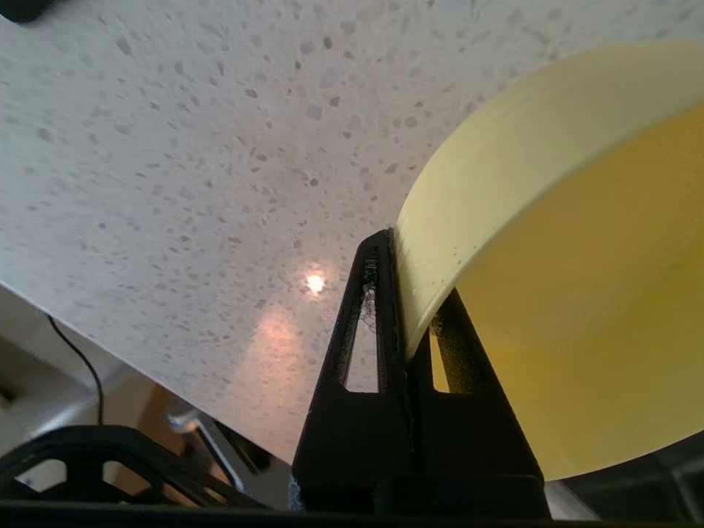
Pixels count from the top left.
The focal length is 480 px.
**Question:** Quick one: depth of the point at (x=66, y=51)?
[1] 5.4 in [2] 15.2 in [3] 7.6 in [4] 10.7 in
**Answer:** 1

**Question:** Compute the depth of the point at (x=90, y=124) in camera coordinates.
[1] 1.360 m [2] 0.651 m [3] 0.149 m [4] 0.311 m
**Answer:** 3

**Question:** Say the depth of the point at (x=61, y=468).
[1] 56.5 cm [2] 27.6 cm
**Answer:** 2

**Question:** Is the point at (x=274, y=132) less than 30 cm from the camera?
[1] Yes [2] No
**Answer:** 1

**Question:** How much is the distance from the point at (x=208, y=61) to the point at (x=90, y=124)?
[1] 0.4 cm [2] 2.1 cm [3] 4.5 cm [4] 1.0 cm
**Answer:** 3

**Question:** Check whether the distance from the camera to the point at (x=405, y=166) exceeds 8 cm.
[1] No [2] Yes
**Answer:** 2

